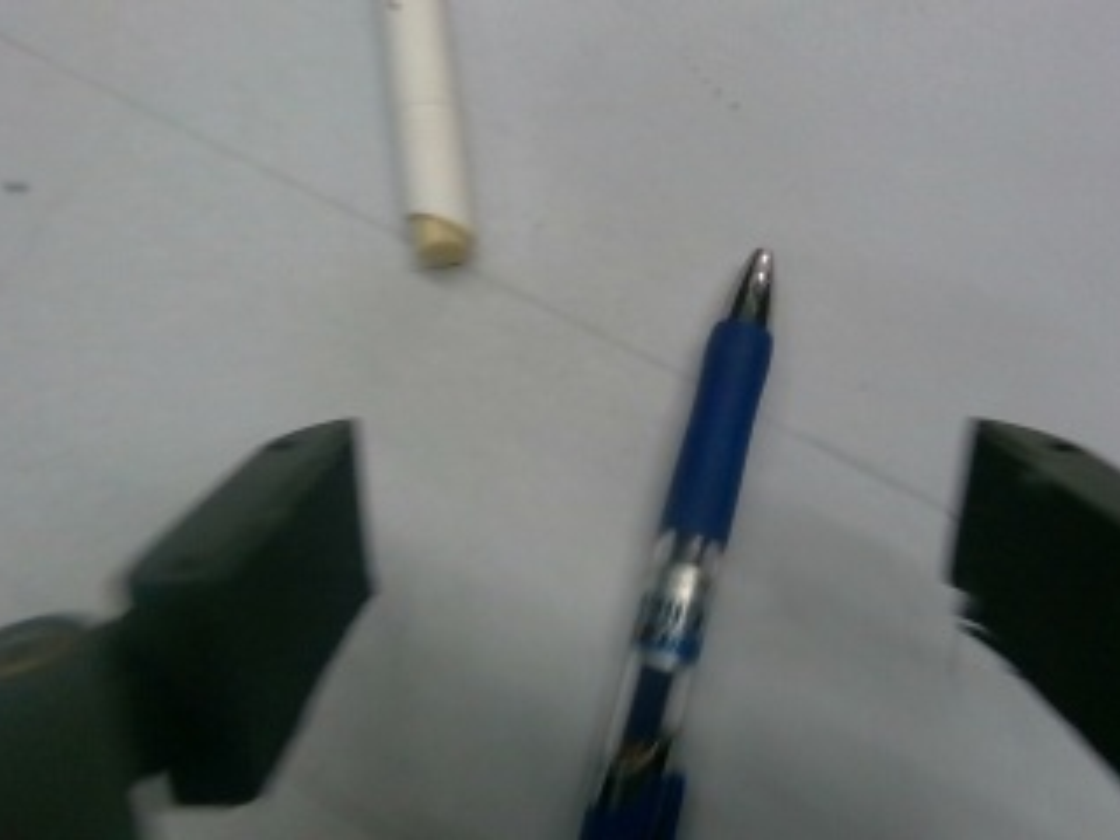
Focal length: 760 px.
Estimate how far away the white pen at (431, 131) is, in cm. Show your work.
Real span ≈ 1.1 cm
Edges: (402, 135), (461, 129)
Span in pixels = sqrt((461 - 402)^2 + (135 - 129)^2) = 59 px
Depth = focal length * real span / span in pixels = 760 * 1.1 / 59 = 14.2 cm
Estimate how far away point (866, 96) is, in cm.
15.2
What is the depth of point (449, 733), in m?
0.129
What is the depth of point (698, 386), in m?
0.136
